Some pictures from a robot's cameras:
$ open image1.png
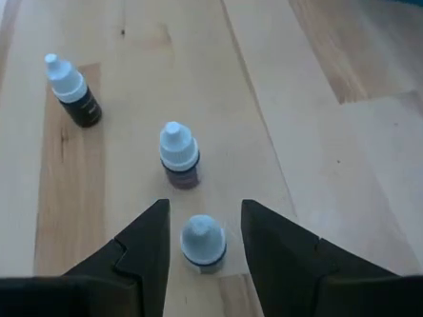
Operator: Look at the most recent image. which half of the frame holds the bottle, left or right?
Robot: Left.
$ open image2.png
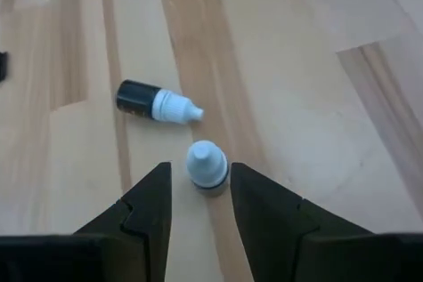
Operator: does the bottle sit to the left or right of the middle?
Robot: Left.
